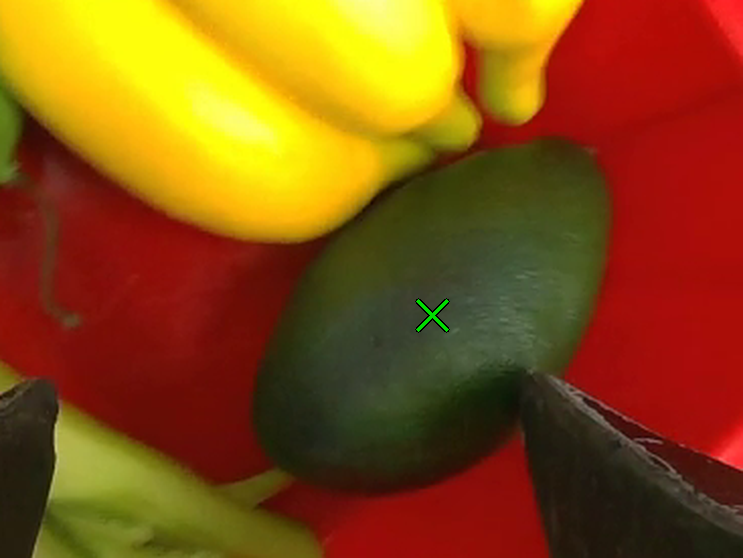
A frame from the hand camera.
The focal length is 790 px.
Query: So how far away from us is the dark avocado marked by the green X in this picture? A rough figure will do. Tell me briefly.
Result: That's 140 mm.
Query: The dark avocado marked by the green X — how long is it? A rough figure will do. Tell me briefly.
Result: Best guess, 87 mm.
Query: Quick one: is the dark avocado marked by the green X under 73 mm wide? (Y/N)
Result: Y
